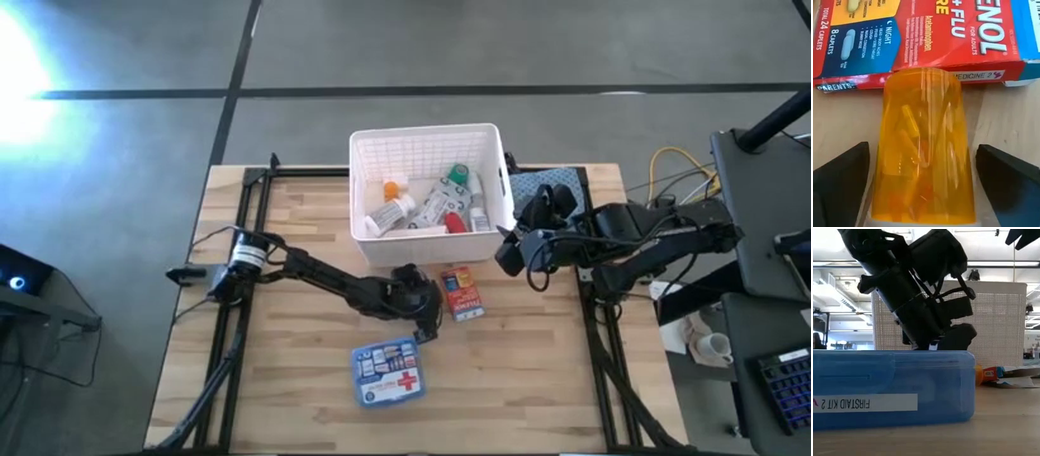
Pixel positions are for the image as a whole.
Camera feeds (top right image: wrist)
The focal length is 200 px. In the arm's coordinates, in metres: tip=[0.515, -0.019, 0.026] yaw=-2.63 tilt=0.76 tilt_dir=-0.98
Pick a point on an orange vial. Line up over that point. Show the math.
Orange vial: at (922, 136)
Going straight down, the gripper lands at: (923, 151)
Error right in the picture ≈ 0.000 m
Error up in the picture ≈ -0.001 m
Picture right, in the arm's axes = (cos(yaw), sin(yaw)) = (cos(-2.63), sin(-2.63)) = (-0.872, -0.490)
Picture up, in the arm's axes = (-sin(yaw), cos(yaw)) = (0.490, -0.872)
Move = error right * picture right + error up * picture up = 0.000 * (-0.872, -0.490) + (-0.001) * (0.490, -0.872) = (0.000, 0.001) m
Target = tip + move = (0.515, -0.019) + (0.000, 0.001) = (0.515, -0.018) m
Distance to move = sqrt(0.000^2 + 0.001^2) = 0.001 m
Lined up already (within 0.02 m)? 0.001 < 0.02, so yes
